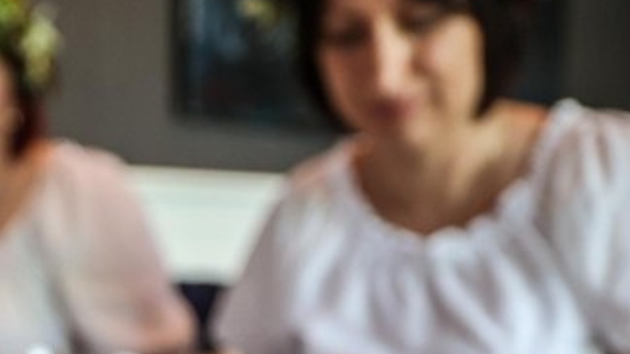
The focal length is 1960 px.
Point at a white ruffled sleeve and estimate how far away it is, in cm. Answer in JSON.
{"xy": [107, 259], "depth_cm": 239.6}
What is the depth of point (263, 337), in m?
1.941
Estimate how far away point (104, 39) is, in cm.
304.7
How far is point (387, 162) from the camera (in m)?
1.865
